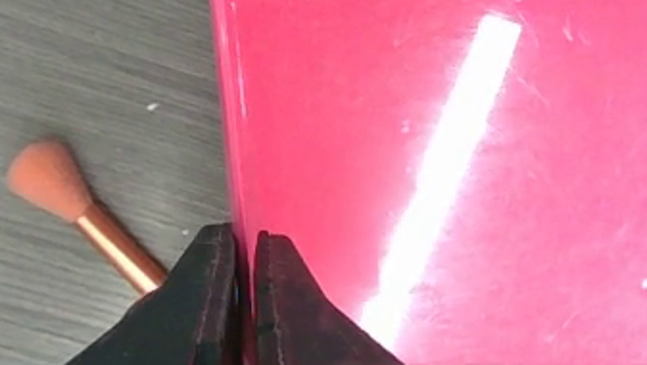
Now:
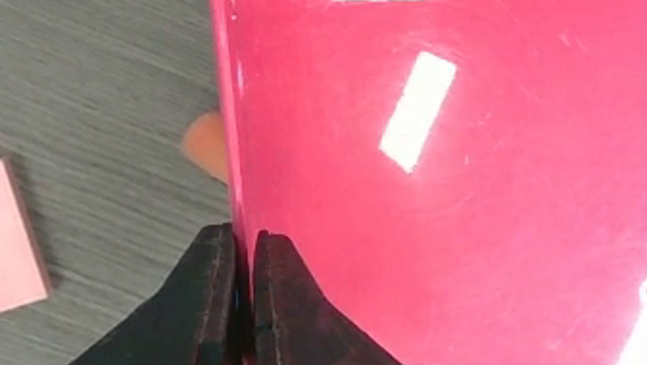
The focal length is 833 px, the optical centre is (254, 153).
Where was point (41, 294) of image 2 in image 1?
out of view
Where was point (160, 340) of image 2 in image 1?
on the gripper
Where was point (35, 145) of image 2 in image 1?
out of view
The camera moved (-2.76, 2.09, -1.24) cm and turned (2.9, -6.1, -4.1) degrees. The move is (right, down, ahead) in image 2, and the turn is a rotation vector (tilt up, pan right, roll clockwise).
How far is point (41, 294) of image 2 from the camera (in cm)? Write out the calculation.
In image 1: out of view, so can't triangulate
Depth ≈ 29.1 cm
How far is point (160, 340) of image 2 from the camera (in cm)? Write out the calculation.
In image 1: it moves with the camera, so can't triangulate
Depth ≈ 9.3 cm
